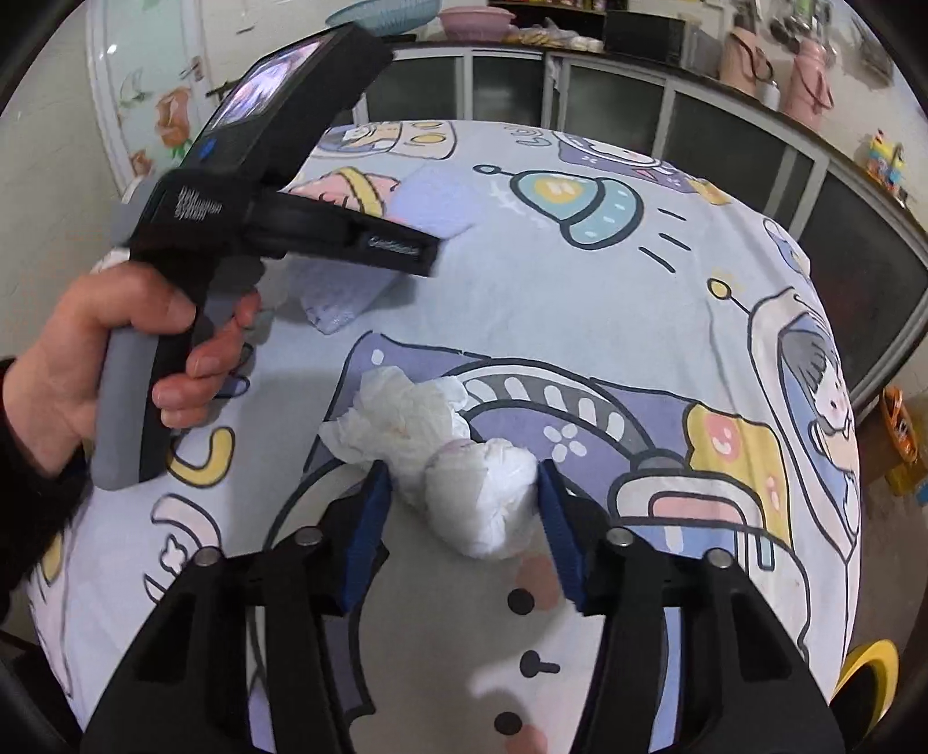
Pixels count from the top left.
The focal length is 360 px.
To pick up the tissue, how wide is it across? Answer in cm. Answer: 4 cm
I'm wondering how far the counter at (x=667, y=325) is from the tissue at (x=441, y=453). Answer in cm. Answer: 16 cm
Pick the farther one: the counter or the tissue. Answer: the counter
